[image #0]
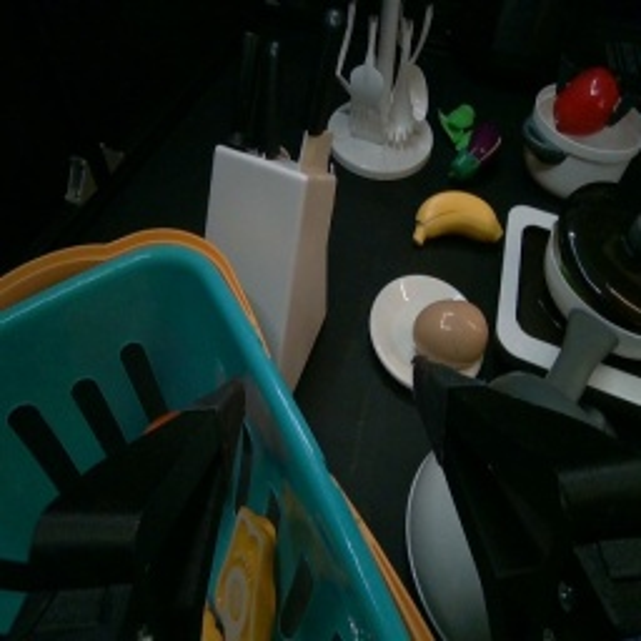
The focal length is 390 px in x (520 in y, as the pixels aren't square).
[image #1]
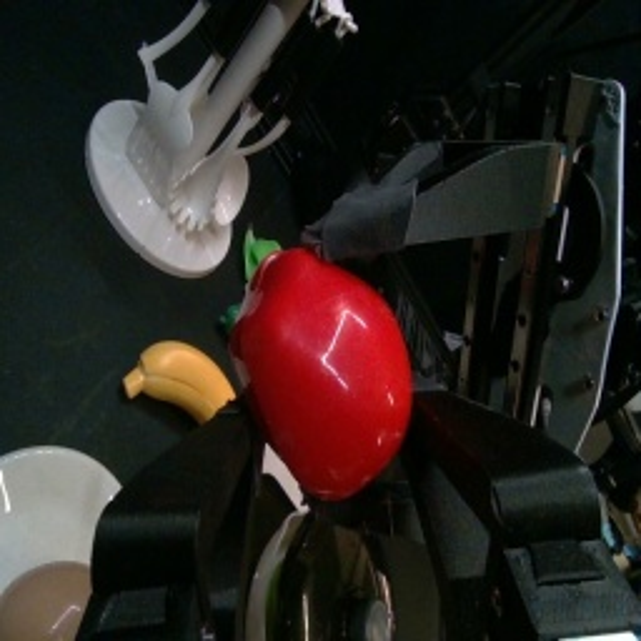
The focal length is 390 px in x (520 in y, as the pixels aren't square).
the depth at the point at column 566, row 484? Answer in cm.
7
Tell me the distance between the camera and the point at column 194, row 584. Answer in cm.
7
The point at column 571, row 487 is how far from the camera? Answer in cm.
7
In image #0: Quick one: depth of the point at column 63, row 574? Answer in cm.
7
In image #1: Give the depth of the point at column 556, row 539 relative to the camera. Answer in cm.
7
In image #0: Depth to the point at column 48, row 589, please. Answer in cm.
7
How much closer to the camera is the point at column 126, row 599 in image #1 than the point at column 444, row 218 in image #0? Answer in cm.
34
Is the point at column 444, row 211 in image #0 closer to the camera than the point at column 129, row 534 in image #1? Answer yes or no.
No.
